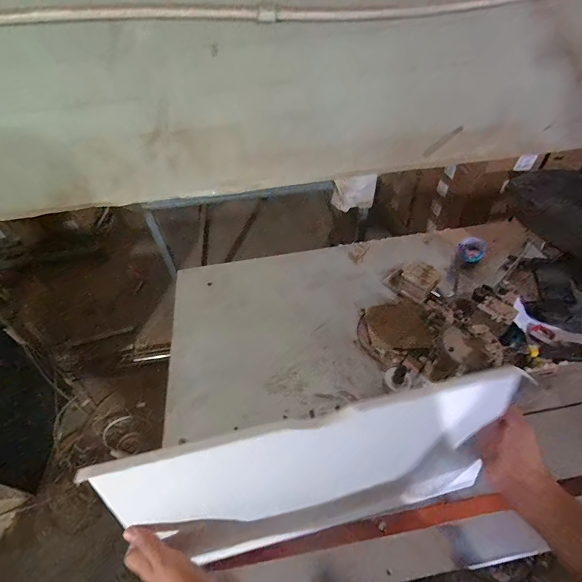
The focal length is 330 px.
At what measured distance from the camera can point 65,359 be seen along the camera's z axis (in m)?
1.583

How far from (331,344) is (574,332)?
602 millimetres

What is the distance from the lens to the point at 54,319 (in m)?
1.606

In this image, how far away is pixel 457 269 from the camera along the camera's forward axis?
40.36 inches

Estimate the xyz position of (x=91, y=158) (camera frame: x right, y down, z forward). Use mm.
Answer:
(-608, -403, 1018)

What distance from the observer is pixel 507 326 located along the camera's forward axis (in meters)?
0.791

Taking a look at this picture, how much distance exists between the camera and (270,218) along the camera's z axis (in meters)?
2.049

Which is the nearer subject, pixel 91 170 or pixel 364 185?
pixel 91 170

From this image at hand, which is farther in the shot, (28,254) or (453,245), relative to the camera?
(28,254)

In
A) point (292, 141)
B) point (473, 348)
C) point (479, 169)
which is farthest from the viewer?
point (479, 169)

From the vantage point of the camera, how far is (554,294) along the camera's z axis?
91.8cm

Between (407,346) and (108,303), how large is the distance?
1.558 m

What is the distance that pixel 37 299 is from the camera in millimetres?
1578

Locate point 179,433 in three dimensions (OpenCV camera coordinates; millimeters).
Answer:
(-242, 309, 726)

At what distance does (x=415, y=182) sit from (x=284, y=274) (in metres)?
1.285

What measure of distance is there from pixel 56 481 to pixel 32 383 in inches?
16.65

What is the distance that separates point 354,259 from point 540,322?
523mm

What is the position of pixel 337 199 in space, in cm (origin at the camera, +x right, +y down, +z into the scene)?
(20.6, -40.9, 149.6)

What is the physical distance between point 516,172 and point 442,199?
372 millimetres

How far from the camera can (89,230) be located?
5.614ft

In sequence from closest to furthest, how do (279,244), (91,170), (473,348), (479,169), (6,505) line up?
(473,348)
(91,170)
(6,505)
(479,169)
(279,244)

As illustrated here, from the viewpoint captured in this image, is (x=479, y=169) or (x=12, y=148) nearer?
(x=12, y=148)

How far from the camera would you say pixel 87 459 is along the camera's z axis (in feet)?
4.961
